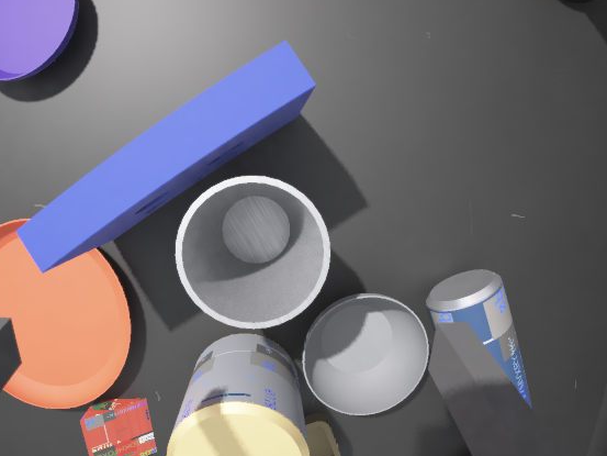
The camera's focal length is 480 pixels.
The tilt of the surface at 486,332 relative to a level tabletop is 3 deg.
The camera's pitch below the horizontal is 82 deg.
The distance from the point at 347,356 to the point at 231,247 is 111 mm.
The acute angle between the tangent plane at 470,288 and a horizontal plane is 90 deg.
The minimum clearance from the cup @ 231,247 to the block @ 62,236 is 12 mm.
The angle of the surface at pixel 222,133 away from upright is 90 deg.
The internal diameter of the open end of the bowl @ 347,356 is 80 mm.
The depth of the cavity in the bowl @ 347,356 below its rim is 35 mm.
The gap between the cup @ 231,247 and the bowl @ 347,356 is 34 mm.
